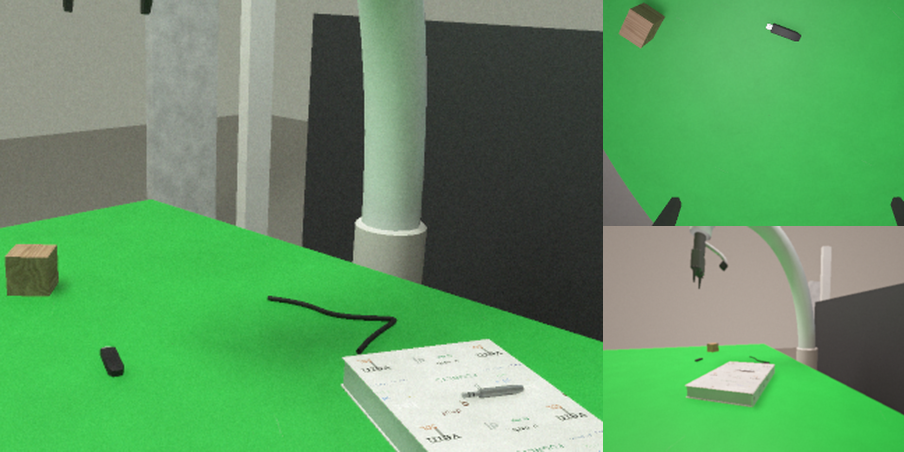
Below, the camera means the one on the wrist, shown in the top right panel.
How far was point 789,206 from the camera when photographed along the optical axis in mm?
536

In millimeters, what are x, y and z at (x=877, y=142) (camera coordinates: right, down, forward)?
(225, 51, 413)

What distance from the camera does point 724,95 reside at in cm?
38.5

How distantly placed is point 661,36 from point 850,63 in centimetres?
27.4

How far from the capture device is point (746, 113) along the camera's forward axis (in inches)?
15.78

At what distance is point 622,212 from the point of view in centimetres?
195.4

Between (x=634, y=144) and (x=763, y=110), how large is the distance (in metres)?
0.27

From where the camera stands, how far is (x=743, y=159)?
45.9cm

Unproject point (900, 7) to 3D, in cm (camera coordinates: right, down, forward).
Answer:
(19.2, -15.1, 28.0)

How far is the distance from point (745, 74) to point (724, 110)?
7.4 cm

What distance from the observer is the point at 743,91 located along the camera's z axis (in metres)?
0.38

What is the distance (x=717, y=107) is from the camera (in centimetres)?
39.8

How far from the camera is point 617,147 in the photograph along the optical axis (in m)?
0.47

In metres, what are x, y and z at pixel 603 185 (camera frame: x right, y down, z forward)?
(-1.247, 0.539, 1.742)

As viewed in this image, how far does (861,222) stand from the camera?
568 mm
